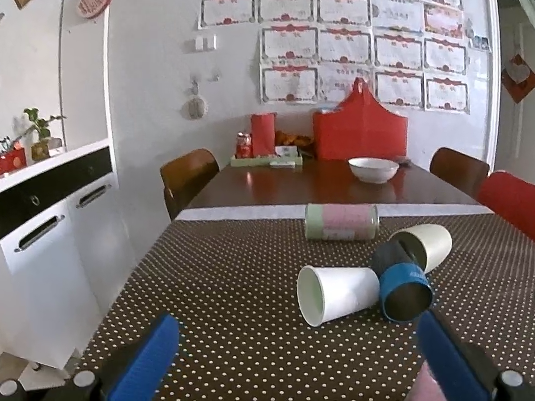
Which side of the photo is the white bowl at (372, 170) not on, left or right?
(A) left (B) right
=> (A)
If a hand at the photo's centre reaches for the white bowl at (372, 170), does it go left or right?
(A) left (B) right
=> (B)
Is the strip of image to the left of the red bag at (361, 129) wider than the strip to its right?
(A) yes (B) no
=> (A)
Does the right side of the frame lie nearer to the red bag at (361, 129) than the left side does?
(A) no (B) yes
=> (B)
